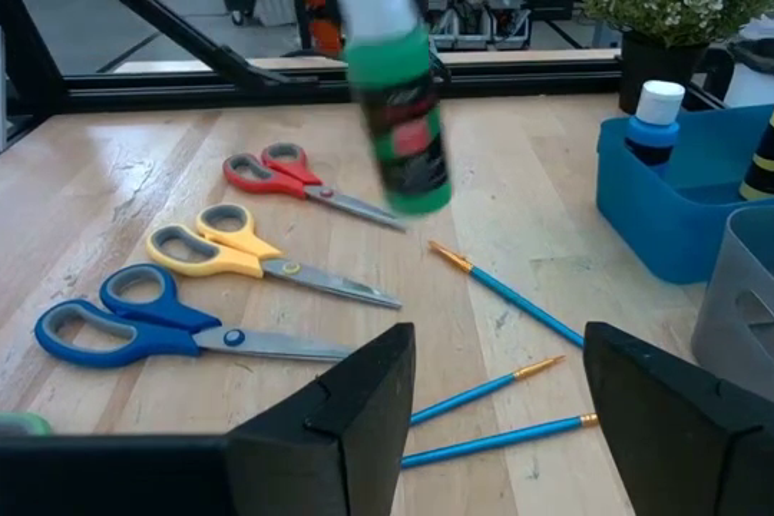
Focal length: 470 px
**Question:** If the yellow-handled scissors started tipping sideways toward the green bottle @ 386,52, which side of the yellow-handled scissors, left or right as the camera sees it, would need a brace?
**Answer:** right

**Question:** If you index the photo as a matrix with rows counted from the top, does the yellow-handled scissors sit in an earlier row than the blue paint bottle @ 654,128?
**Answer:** no

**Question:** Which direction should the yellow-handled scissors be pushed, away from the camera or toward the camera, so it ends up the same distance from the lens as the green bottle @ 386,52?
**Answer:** toward the camera

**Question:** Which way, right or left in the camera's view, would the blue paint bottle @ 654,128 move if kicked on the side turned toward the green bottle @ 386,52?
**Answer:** right

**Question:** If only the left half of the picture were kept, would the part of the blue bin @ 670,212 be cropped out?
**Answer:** yes

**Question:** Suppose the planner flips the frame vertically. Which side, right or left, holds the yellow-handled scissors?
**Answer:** left

